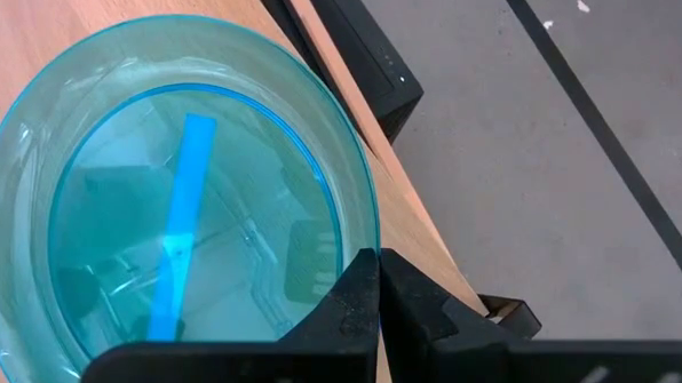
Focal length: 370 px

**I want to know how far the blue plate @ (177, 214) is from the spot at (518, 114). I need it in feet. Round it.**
5

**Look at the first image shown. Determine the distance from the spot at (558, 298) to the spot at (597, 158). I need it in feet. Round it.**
2

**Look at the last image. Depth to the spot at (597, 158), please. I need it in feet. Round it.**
4

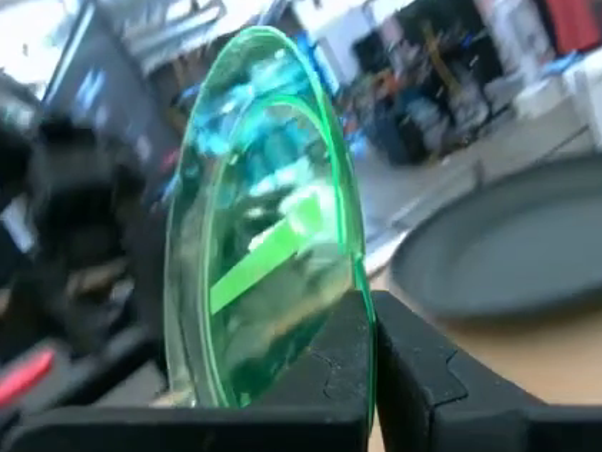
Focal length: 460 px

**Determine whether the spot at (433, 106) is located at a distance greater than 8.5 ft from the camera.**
yes

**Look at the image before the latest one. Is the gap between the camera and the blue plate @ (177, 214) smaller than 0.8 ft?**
yes

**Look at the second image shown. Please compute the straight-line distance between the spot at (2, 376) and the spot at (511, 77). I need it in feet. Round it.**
15

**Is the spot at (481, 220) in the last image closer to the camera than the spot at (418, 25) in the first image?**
yes

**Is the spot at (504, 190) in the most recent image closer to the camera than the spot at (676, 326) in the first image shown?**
yes

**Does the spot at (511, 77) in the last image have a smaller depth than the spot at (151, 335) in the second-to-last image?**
no

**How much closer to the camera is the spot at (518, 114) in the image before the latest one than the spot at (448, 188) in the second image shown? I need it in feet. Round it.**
7

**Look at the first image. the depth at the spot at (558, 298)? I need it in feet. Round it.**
4

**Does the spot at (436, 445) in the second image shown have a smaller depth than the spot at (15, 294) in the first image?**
yes

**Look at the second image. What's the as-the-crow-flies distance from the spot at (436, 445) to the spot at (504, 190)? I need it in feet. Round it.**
1

